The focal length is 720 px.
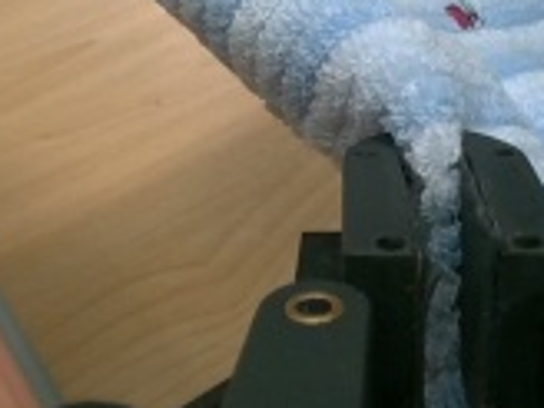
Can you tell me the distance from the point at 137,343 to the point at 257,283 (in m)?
0.052

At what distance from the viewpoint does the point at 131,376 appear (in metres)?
0.281

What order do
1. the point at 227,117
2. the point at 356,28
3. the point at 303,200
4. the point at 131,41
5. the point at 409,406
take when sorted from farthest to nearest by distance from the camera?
the point at 131,41
the point at 227,117
the point at 303,200
the point at 356,28
the point at 409,406

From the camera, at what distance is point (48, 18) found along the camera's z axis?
0.417 metres

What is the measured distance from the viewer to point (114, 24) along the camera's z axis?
0.412 m

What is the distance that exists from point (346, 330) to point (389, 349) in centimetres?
1.3

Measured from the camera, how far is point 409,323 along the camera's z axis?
7.9 cm

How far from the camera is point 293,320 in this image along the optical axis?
71mm

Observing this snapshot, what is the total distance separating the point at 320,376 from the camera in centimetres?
6.3

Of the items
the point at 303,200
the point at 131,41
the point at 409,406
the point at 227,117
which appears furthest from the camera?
the point at 131,41

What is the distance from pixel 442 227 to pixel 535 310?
2.3cm

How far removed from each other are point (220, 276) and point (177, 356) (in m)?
0.038

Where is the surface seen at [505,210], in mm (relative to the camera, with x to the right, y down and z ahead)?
(28, 1, 83)

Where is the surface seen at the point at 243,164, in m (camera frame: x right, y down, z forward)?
(-0.012, -0.019, 0.345)

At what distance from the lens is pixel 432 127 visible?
0.350 ft

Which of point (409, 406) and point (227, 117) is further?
point (227, 117)

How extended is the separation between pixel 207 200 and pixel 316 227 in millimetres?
52

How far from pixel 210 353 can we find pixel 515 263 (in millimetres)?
221

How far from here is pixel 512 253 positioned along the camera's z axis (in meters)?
0.075

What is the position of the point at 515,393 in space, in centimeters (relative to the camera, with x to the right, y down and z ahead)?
(2.8, 2.1, 8.0)

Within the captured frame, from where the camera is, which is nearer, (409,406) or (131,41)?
(409,406)

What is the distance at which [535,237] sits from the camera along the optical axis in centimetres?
7.8

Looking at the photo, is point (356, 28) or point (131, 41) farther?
point (131, 41)
